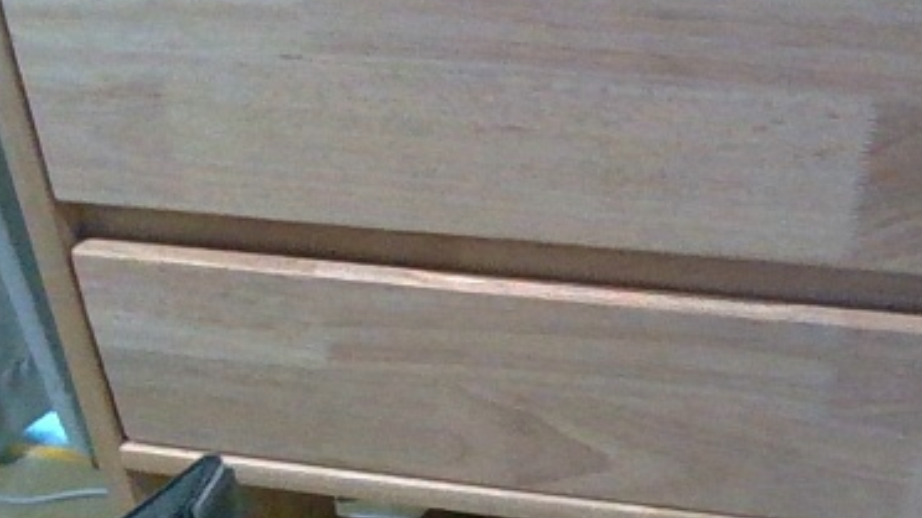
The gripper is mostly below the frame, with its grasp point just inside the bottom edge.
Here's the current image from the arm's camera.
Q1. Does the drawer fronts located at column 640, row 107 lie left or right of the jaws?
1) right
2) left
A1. 1

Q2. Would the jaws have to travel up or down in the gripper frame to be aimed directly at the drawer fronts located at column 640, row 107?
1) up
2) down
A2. 2

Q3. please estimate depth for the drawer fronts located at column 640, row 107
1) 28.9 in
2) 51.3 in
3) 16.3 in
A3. 3

